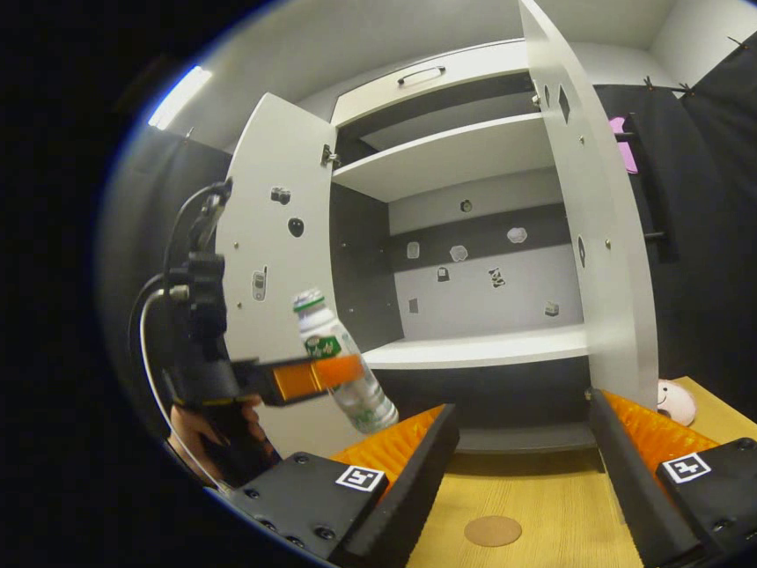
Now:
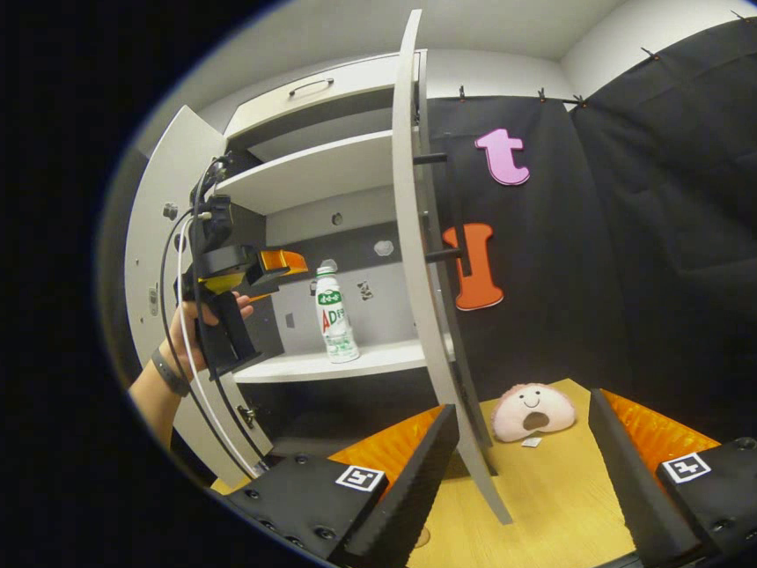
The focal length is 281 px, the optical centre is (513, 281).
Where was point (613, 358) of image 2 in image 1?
[732, 360]
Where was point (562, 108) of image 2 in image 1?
[672, 97]
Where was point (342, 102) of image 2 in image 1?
[457, 90]
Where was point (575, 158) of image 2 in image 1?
[696, 147]
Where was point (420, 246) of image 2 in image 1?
[637, 225]
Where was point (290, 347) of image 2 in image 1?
[411, 332]
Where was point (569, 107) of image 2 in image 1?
[678, 96]
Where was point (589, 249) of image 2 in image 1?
[718, 243]
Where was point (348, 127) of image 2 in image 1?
[471, 114]
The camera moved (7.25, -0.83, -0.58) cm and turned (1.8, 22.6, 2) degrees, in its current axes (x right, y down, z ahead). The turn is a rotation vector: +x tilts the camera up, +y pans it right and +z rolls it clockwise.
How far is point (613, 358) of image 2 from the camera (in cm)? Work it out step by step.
Same point in image 1: (732, 360)
Lens distortion: too large to triangulate
Depth ≈ 104.1 cm
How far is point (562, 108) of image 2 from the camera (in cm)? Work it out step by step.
Same point in image 1: (672, 97)
Lens distortion: too large to triangulate
Depth ≈ 104.9 cm
